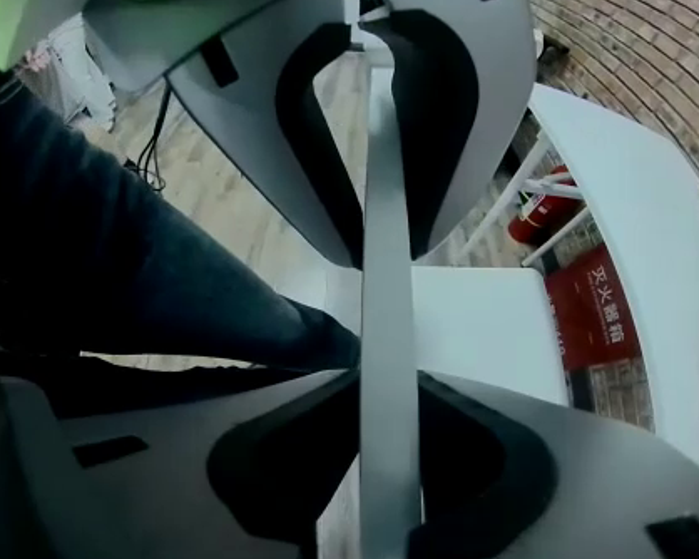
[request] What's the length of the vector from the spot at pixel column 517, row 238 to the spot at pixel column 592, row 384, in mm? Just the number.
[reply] 699
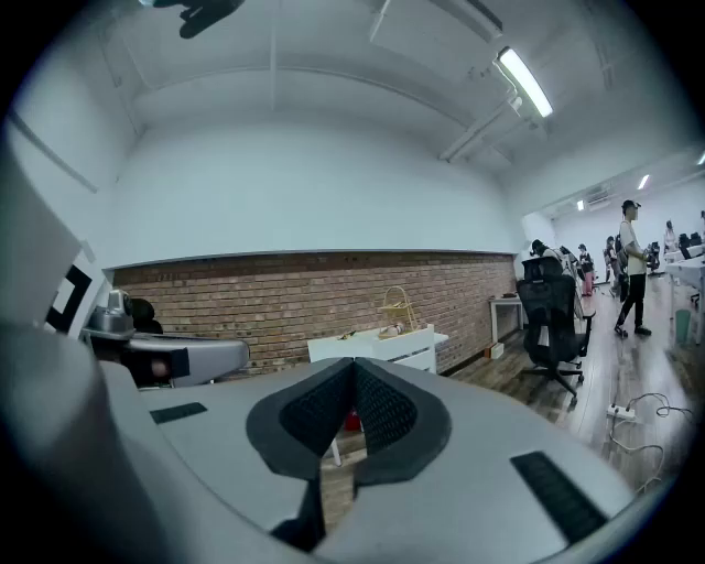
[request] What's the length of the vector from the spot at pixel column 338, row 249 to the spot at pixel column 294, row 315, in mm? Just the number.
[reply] 610
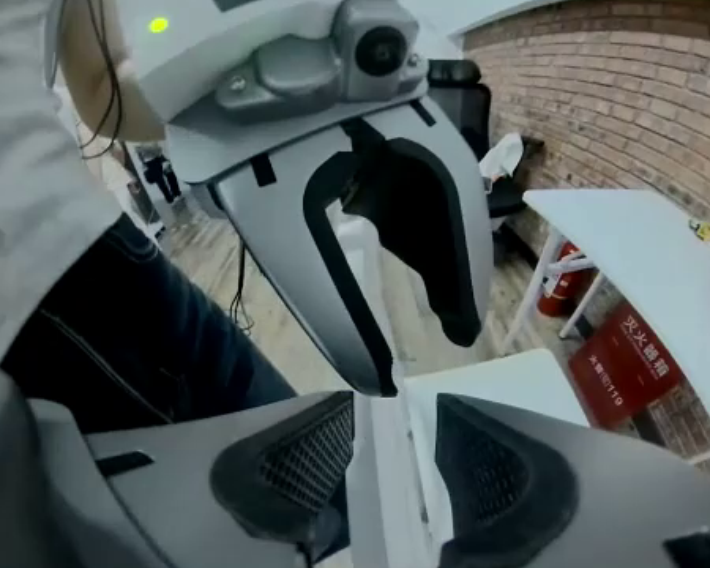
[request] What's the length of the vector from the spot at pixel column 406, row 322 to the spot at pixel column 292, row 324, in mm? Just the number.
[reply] 604
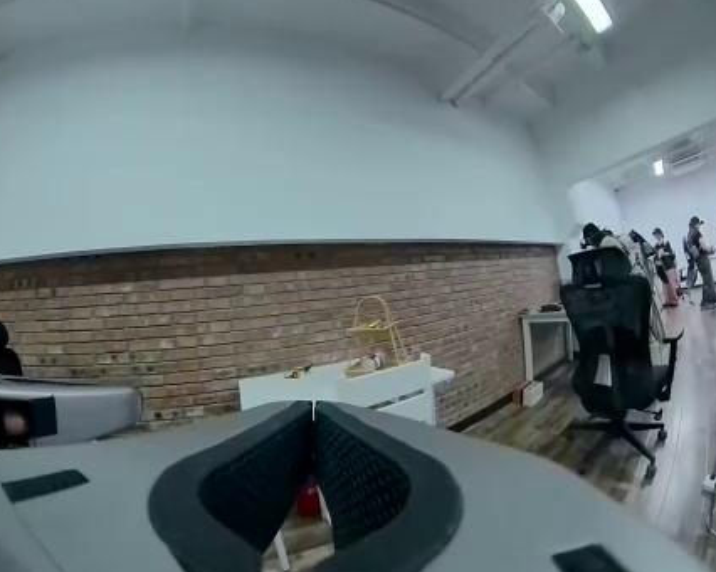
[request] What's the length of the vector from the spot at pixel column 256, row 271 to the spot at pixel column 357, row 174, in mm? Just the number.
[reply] 828
